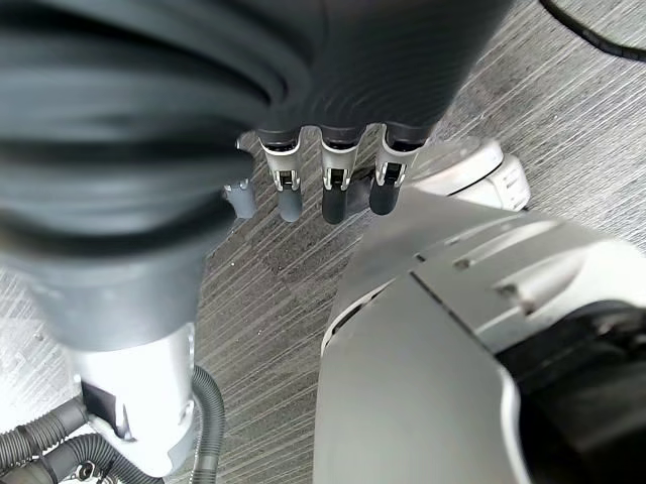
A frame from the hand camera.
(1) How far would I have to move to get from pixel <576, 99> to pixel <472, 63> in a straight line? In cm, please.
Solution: 52.0
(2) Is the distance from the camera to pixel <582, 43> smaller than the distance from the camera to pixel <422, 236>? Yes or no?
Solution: No
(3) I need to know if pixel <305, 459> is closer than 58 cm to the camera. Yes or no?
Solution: No
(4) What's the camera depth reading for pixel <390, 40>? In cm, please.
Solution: 6.0
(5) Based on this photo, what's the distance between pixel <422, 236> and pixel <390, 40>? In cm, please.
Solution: 17.6
